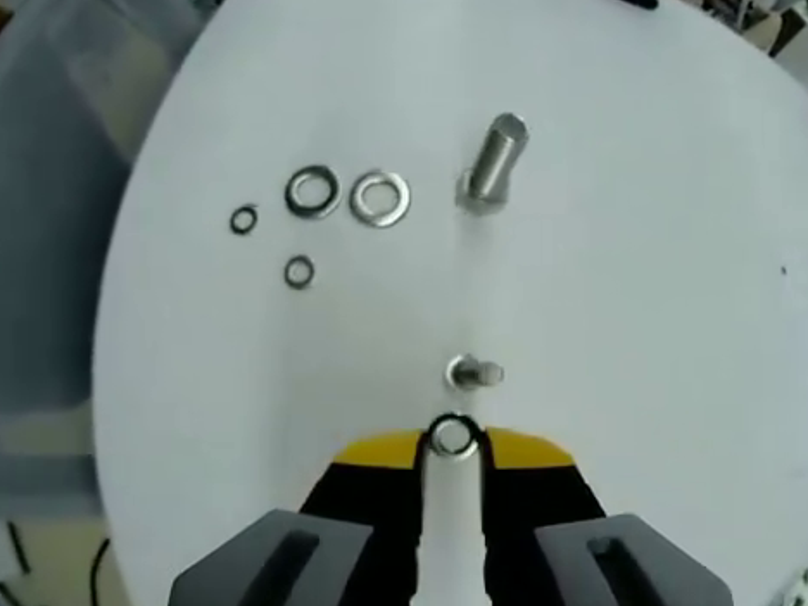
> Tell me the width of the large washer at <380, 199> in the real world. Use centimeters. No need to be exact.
4 cm wide.
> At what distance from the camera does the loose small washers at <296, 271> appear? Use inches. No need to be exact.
The loose small washers at <296, 271> sits about 7 in away.
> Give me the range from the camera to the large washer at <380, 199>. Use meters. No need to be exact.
The large washer at <380, 199> sits about 0.21 m away.
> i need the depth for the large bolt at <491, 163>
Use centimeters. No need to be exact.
I'd estimate 17 cm.
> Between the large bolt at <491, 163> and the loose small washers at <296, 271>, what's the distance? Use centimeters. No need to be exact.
Estimated: 12 cm.
